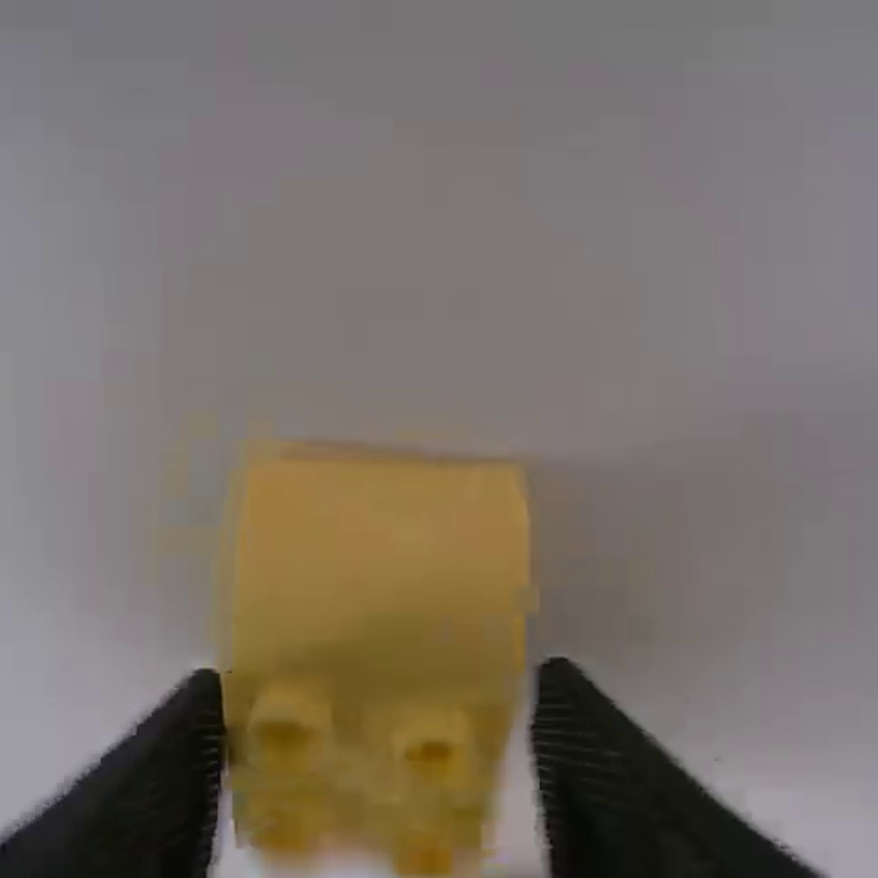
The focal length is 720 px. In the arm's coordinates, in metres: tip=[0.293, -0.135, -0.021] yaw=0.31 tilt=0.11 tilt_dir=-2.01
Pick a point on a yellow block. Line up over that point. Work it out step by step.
Yellow block: pixel (381, 567)
Spot straight below the gripper: (383, 705)
Gap right in the image ≈ 0.000 m
Gap up in the image ≈ 0.027 m
Image right, in the arm's axes = (cos(yaw), sin(yaw)) = (cos(0.31), sin(0.31)) = (0.952, 0.305)
Image up, in the arm's axes = (-sin(yaw), cos(yaw)) = (-0.305, 0.952)
Move = gap right × image right + gap up × image up = 0.000 × (0.952, 0.305) + 0.027 × (-0.305, 0.952) = (-0.008, 0.026) m
Target = tip + move = (0.293, -0.135) + (-0.008, 0.026) = (0.285, -0.109) m
Distance to move = √((-0.008)² + 0.026²) = 0.027 m
Lined up to begin with (within 0.02 m)? 0.027 ≥ 0.02, so no
